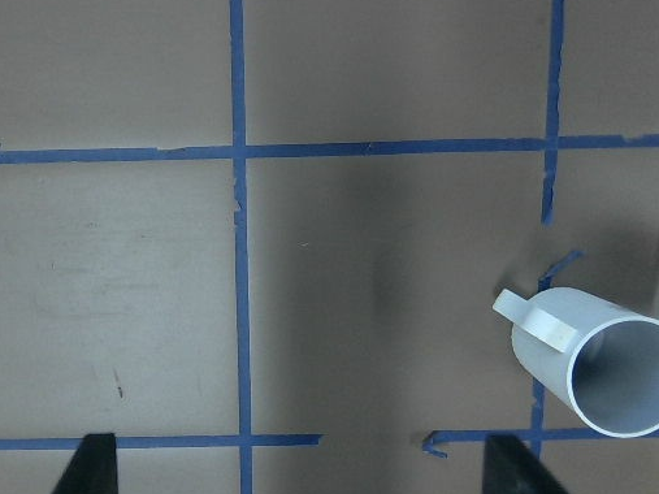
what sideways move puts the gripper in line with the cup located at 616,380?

10.3 inches to the right.

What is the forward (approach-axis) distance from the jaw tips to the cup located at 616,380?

11.0 inches.

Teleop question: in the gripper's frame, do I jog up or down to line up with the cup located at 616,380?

Down.

